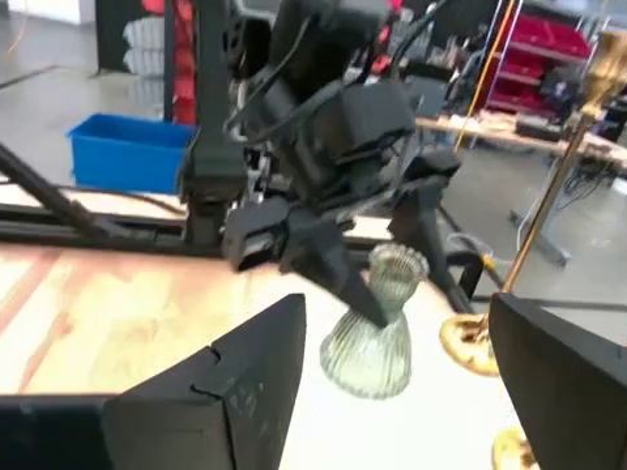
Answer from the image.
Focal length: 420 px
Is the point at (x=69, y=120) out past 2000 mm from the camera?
yes
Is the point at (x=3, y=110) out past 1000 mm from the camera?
yes
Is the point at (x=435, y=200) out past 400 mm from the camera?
no
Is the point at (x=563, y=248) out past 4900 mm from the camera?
no
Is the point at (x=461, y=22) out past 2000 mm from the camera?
yes
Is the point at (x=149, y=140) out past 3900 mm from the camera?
no
